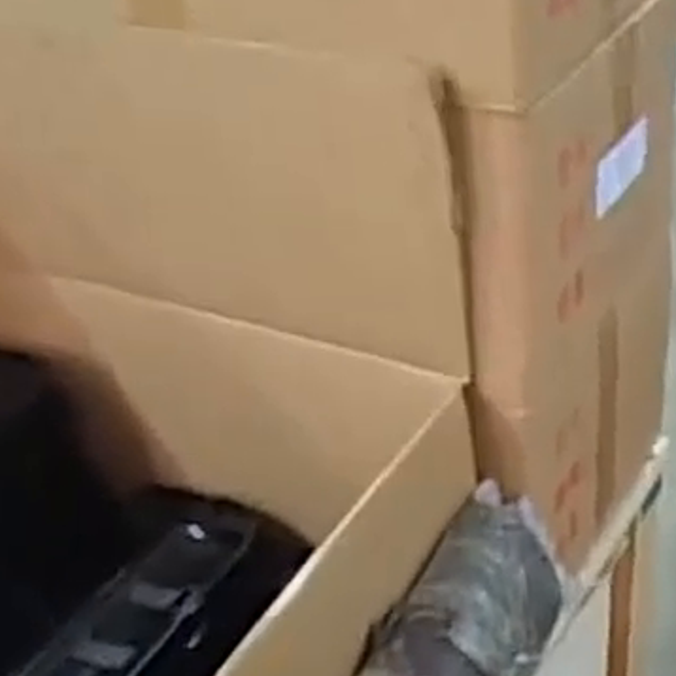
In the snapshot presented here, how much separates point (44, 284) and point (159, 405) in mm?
153

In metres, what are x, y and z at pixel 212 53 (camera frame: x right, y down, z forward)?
(-0.091, -0.210, 0.959)

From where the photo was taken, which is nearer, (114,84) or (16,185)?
(114,84)

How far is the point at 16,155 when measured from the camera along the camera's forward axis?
113.1cm

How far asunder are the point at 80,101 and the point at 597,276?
17.60 inches

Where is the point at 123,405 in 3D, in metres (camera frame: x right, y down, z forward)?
(-0.203, 0.064, 1.244)

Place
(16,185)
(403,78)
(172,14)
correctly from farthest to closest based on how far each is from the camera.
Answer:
(16,185), (172,14), (403,78)

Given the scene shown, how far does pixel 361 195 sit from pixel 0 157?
0.363 m

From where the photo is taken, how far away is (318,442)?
1.127 metres

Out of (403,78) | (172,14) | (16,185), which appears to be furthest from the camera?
(16,185)

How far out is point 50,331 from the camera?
1231 mm

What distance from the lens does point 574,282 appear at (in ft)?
3.333

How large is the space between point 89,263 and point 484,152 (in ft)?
1.416

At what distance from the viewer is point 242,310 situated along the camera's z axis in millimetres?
1111

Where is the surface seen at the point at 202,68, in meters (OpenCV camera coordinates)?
(-0.100, -0.202, 0.974)

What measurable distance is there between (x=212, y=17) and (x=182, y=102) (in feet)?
0.282

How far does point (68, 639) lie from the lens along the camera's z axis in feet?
3.677

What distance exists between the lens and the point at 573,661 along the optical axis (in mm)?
1411

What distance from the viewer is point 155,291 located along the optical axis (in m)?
1.147

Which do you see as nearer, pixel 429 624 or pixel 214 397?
pixel 429 624

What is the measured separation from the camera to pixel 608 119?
98.6 cm

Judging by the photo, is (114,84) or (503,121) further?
(114,84)

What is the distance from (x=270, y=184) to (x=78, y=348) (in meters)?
0.326
